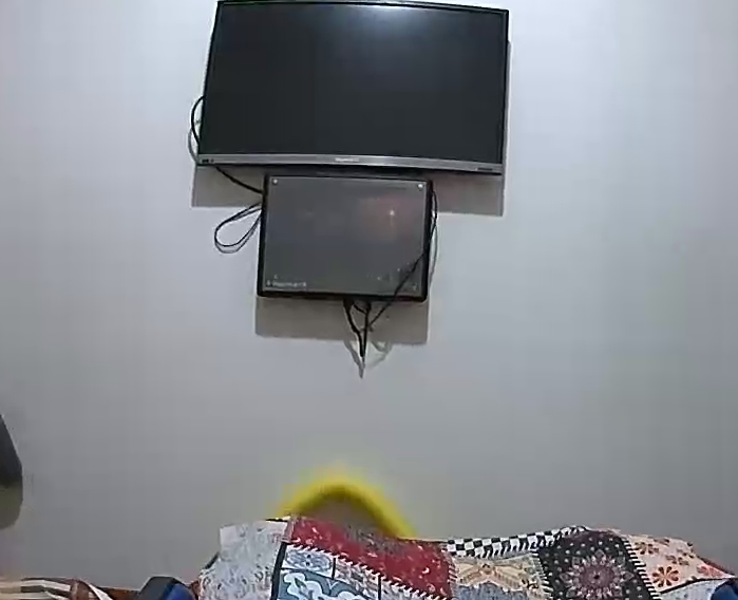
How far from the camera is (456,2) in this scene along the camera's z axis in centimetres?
156.0

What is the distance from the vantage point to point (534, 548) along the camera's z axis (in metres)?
0.944

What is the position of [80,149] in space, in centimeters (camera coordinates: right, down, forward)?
(-76.3, -41.6, 156.9)

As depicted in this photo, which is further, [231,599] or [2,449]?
[2,449]

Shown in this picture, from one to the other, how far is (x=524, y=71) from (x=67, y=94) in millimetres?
1201

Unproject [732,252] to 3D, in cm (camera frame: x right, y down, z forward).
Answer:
(96.2, -15.6, 154.8)

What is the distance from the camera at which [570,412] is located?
1.552 m

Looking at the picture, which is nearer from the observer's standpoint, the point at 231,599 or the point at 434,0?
the point at 231,599

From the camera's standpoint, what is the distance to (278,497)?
155.8 cm

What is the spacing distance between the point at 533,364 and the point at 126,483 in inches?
42.83

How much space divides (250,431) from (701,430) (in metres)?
1.183

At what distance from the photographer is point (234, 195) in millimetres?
1566

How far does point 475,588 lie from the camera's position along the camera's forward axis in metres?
0.853

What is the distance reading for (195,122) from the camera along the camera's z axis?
1566 millimetres

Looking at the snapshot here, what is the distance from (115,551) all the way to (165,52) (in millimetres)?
1315

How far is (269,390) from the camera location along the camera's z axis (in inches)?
61.43

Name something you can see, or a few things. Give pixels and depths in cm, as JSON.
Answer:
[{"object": "smaller screen", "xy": [344, 237], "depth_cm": 149.3}]
